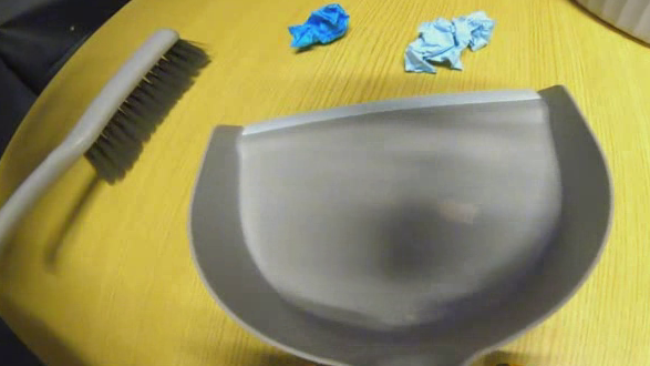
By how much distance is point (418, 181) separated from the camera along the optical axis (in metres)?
0.19

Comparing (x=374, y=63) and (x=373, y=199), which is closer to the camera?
(x=373, y=199)

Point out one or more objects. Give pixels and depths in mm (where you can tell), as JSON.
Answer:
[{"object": "grey dustpan", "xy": [402, 213], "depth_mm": 183}, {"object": "small grey broom", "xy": [81, 135]}]

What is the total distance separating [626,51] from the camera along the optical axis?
0.683 feet

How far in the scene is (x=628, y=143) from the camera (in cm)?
17.0

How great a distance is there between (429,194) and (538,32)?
20.3 cm

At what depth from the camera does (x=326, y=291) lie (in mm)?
175

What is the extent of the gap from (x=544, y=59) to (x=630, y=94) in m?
0.08

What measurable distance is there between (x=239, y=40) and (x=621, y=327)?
1.293 feet

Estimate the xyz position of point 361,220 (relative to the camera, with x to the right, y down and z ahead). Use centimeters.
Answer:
(1.9, 2.2, 18.8)

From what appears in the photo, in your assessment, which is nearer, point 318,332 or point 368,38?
point 318,332

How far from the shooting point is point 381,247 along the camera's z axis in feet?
0.58

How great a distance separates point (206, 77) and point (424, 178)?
227mm

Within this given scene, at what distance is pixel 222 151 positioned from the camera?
0.700ft

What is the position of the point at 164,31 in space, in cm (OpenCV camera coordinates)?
(-15.8, -16.1, 28.1)

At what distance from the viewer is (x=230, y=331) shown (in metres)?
0.18

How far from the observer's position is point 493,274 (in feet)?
0.51
